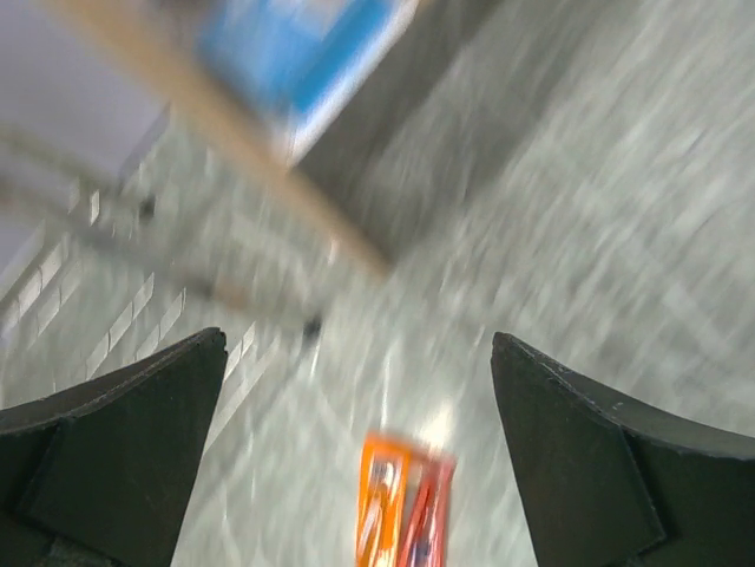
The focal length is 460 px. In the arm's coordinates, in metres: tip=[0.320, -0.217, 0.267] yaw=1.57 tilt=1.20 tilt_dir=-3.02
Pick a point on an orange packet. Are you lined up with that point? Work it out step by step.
Orange packet: at (386, 460)
Where the gripper would land if it went straight down: (462, 395)
Offset right in the picture ≈ -0.060 m
Offset up in the picture ≈ -0.051 m
Picture right, in the arm's axes = (cos(yaw), sin(yaw)) = (cos(1.57), sin(1.57)) = (0.001, 1.000)
Picture up, in the arm's axes = (-sin(yaw), cos(yaw)) = (-1.000, 0.001)
Move = offset right · picture right + offset up · picture up = -0.060 · (0.001, 1.000) + (-0.051) · (-1.000, 0.001) = (0.051, -0.060) m
Goal = tip + move = (0.320, -0.217) + (0.051, -0.060) = (0.371, -0.277) m
Length of the move = √(0.051² + (-0.060)²) = 0.079 m
Lined up (within 0.02 m)? 0.079 ≥ 0.02, so no
